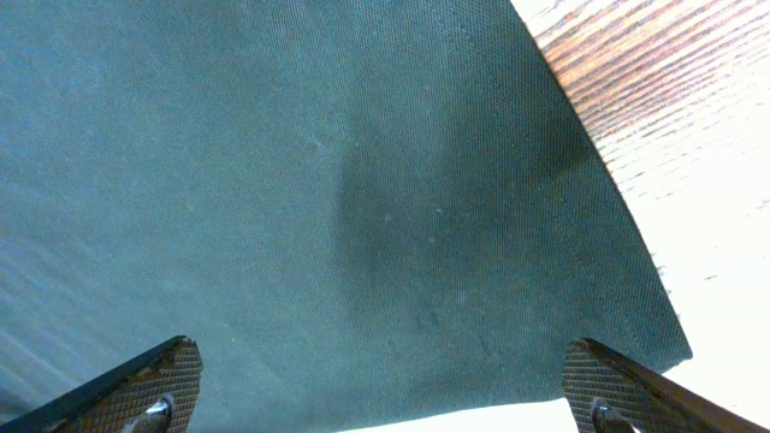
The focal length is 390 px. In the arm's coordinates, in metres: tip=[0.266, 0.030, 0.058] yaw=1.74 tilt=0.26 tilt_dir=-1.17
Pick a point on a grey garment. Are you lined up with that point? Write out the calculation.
Grey garment: at (308, 190)
Spot straight below the gripper: (425, 225)
Error right in the image ≈ -0.049 m
Error up in the image ≈ 0.009 m
Image right, in the arm's axes = (cos(yaw), sin(yaw)) = (cos(1.74), sin(1.74)) = (-0.168, 0.986)
Image up, in the arm's axes = (-sin(yaw), cos(yaw)) = (-0.986, -0.168)
Move = error right · image right + error up · image up = -0.049 · (-0.168, 0.986) + 0.009 · (-0.986, -0.168) = (-0.001, -0.050) m
New position = tip + move = (0.266, 0.030) + (-0.001, -0.050) = (0.265, -0.020) m
Length of the move = √((-0.001)² + (-0.050)²) = 0.050 m
Lined up (within 0.02 m)? 0.050 ≥ 0.02, so no
